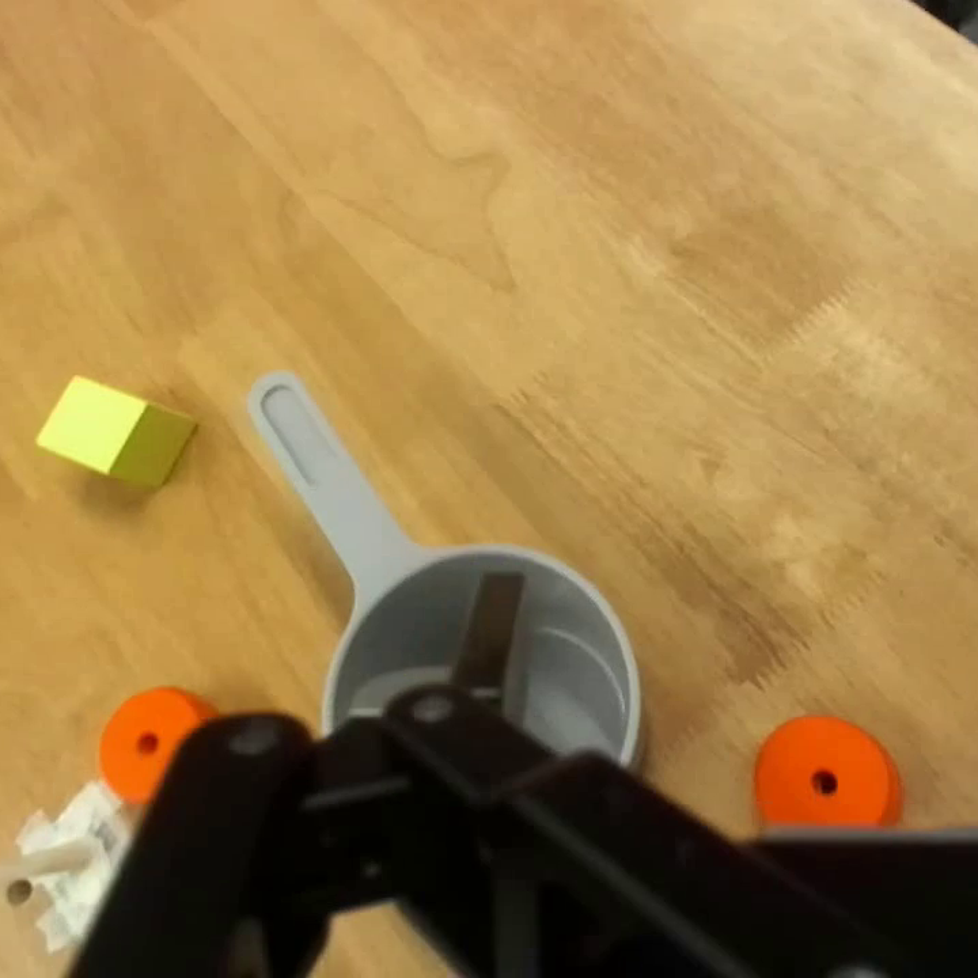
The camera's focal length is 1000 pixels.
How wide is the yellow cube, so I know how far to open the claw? 1.1 in
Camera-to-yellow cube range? 13.6 in
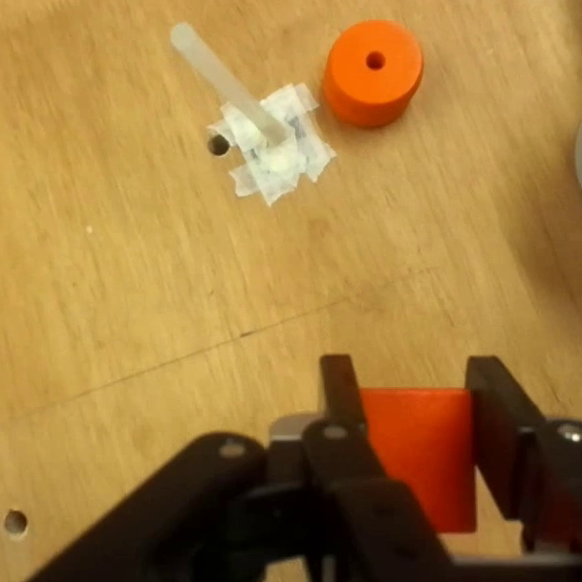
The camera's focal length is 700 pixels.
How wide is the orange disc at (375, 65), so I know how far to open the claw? 1.4 in
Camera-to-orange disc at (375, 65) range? 10.9 in
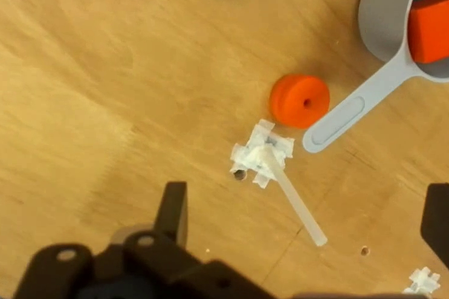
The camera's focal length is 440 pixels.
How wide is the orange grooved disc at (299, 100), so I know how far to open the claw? 1.6 in
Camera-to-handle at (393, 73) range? 10.7 in
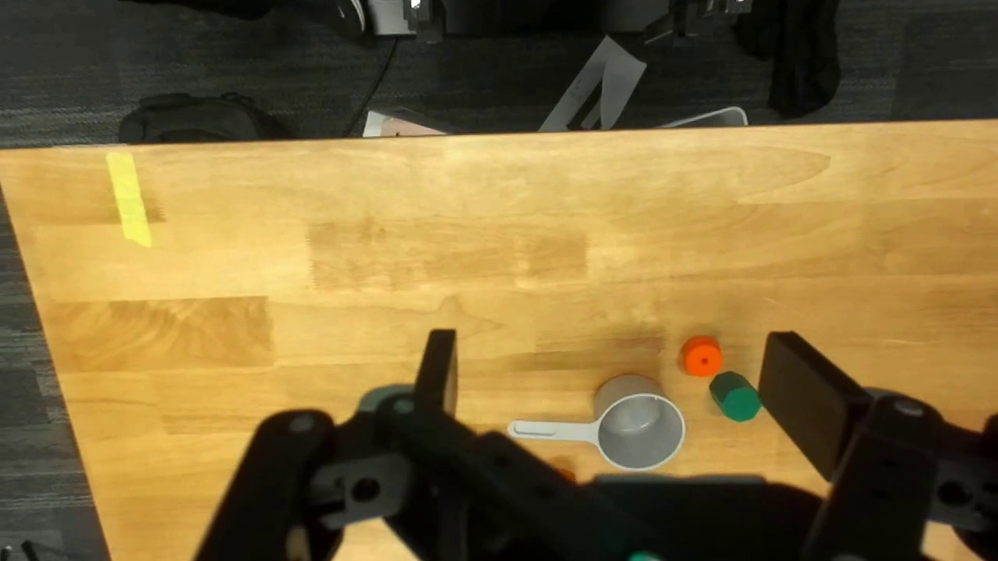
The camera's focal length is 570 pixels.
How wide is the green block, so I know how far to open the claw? 1.5 in
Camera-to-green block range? 22.1 in
